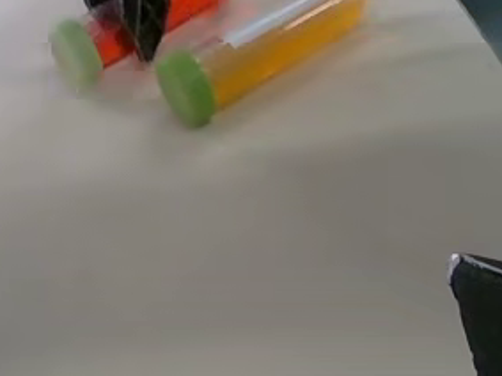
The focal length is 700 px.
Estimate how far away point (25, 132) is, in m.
0.36
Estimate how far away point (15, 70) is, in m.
0.41
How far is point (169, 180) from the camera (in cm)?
31.1
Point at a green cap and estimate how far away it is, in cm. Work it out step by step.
Position in the image: (187, 89)
Endpoints: (169, 53), (205, 125)
Apparent size = sqrt((205 - 169)^2 + (125 - 53)^2) = 80 px
Real size: about 3.6 cm
Depth = focal length * real size / apparent size = 700 * 3.6 / 80 = 31.5 cm
